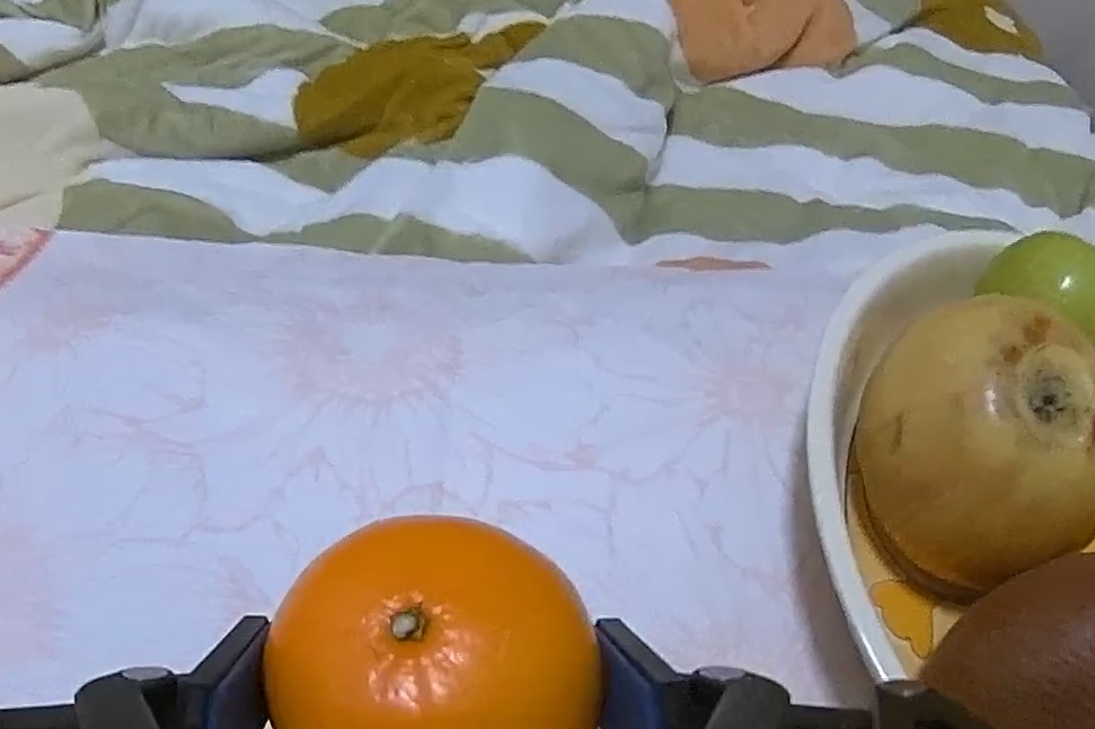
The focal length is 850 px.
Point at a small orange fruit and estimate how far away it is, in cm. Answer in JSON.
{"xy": [430, 655], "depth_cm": 11.3}
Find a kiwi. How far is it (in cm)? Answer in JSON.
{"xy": [1069, 655], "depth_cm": 12.8}
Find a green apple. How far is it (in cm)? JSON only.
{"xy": [1050, 268], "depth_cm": 18.6}
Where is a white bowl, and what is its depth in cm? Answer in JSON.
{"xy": [881, 309], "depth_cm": 20.7}
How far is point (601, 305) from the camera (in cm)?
25.7
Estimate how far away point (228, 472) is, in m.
0.218
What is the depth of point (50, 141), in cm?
58.0
